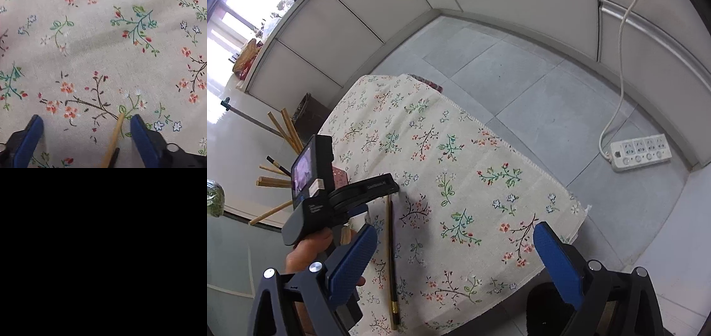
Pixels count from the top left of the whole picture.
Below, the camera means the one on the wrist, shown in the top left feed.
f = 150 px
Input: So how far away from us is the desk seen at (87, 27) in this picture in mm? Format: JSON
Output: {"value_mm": 128}
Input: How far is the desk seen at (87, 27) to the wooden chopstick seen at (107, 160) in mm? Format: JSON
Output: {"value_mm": 113}
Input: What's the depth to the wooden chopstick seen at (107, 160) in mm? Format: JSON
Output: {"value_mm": 115}
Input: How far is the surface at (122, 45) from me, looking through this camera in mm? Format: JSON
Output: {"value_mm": 130}
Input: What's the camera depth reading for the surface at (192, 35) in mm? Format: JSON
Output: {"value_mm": 139}
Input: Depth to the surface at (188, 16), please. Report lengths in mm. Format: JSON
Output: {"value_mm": 140}
